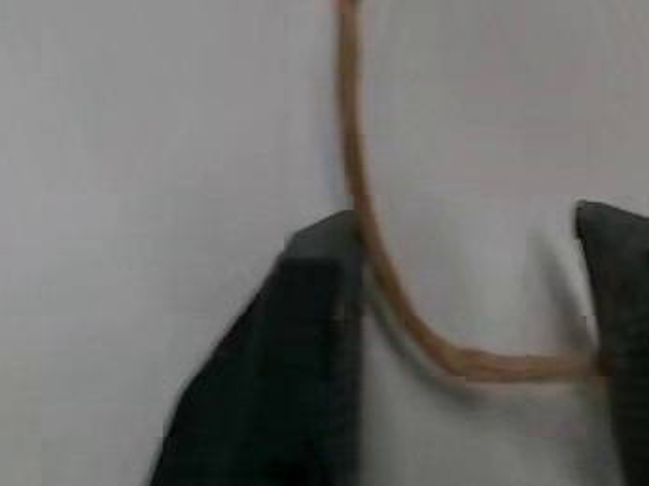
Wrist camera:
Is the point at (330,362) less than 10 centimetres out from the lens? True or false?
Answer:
True
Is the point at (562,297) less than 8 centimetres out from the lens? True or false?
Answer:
False
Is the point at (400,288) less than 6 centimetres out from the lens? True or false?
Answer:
False
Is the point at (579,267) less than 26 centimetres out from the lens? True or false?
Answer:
True
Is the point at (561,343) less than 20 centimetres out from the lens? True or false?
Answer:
True
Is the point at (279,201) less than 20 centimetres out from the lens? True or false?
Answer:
True
